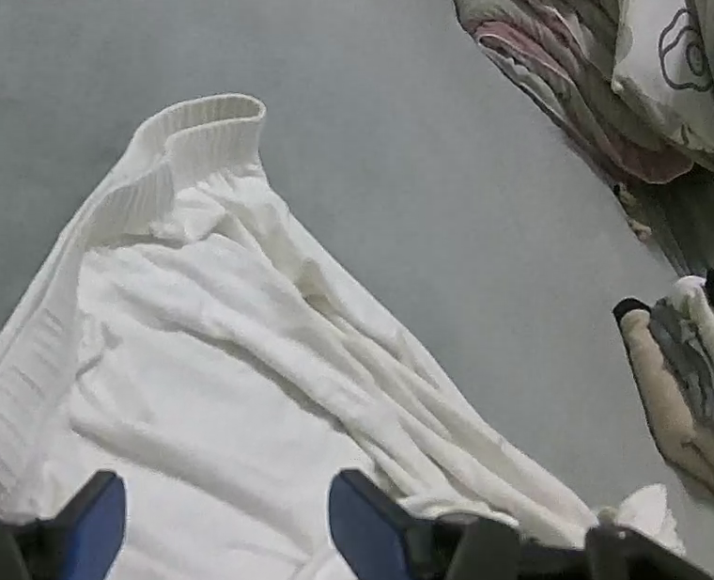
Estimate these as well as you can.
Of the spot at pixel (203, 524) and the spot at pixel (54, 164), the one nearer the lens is the spot at pixel (203, 524).
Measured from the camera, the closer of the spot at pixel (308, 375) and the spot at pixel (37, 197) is the spot at pixel (37, 197).
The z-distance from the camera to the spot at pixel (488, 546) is 9.5 centimeters.
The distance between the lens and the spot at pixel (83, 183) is 25.1 centimeters.
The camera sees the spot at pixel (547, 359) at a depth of 50.0 centimeters.
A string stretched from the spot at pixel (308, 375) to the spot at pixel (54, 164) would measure 12.9 centimeters.
